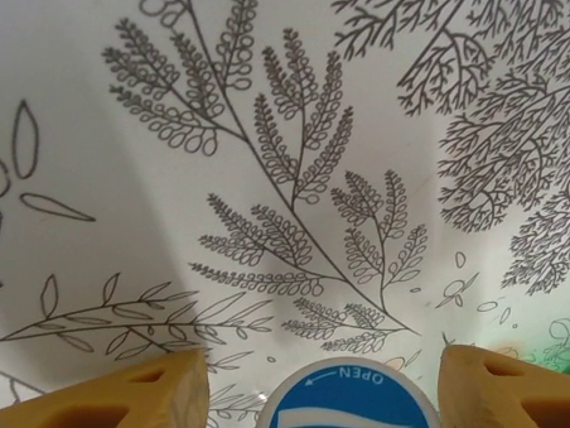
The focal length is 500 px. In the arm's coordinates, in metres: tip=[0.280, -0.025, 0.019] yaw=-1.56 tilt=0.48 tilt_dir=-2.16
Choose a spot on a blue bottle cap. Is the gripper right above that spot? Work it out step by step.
Blue bottle cap: pixel (348, 423)
Where the gripper would land: (300, 324)
Offset right in the picture ≈ -0.002 m
Offset up in the picture ≈ 0.011 m, after correcting for the viewing angle (in raw pixels, the point is below the landing spot)
Picture right, in the arm's axes = (cos(yaw), sin(yaw)) = (cos(-1.56), sin(-1.56)) = (0.011, -1.000)
Picture up, in the arm's axes = (-sin(yaw), cos(yaw)) = (1.000, 0.011)
Move = offset right × picture right + offset up × picture up = -0.002 × (0.011, -1.000) + 0.011 × (1.000, 0.011) = (0.011, 0.002) m
New position = tip + move = (0.280, -0.025) + (0.011, 0.002) = (0.291, -0.023) m
Distance to move = √(0.011² + 0.002²) = 0.011 m
Lined up (within 0.02 m)? 0.011 < 0.02, so yes
